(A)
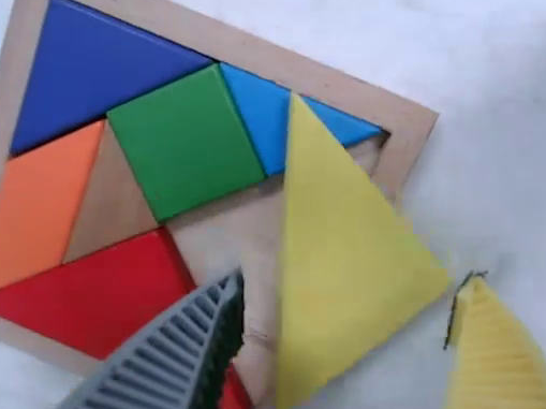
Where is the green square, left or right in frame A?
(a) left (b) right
(a) left

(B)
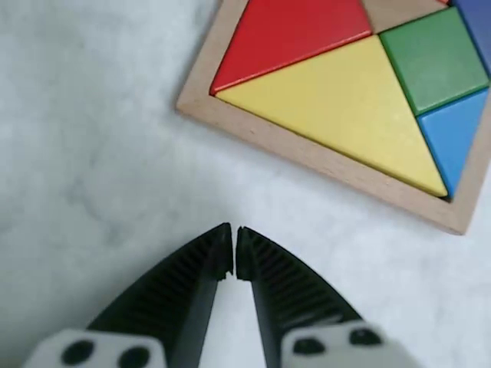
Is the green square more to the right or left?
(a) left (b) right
(b) right

